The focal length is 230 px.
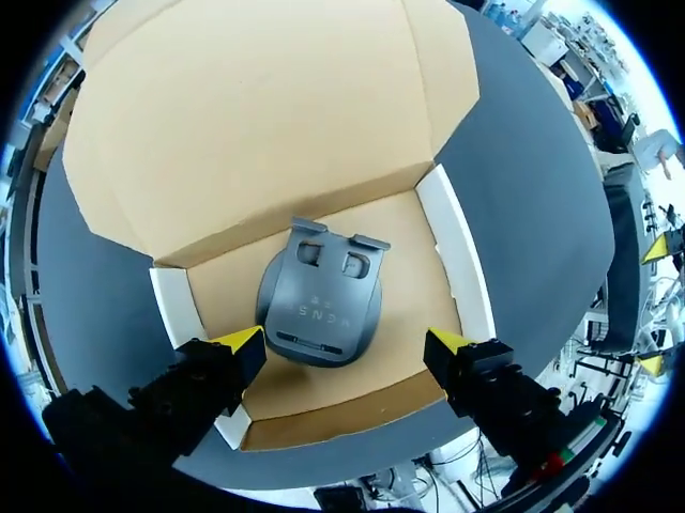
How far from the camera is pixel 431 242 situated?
15.5 cm

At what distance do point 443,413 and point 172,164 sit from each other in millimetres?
262

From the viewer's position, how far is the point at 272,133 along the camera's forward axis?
9.1cm

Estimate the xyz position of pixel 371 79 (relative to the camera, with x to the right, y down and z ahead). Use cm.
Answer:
(1.3, -8.4, 8.7)

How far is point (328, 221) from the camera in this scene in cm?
15.0

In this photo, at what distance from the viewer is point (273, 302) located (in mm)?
123

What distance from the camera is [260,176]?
0.102 metres

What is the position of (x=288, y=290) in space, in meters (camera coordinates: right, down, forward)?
(-0.032, 0.022, 0.124)

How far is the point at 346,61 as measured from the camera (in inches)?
3.13

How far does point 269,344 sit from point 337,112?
5.70 inches

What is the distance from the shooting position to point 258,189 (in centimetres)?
10.6

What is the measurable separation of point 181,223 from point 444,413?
0.244m

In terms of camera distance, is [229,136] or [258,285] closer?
[229,136]

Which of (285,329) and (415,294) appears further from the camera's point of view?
(415,294)

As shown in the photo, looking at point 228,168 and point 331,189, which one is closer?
point 228,168

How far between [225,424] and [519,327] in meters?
0.261

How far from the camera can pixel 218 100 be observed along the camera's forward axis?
0.242 ft

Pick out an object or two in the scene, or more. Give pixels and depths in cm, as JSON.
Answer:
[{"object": "dark grey metal phone stand", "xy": [319, 302], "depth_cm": 12.5}]
